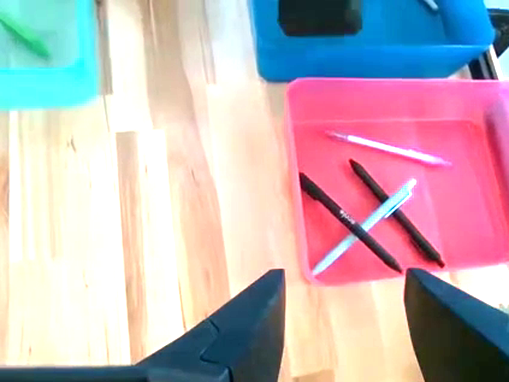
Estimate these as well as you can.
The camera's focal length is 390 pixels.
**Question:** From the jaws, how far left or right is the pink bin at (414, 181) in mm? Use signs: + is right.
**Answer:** +92

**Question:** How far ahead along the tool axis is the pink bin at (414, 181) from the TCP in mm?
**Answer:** 292

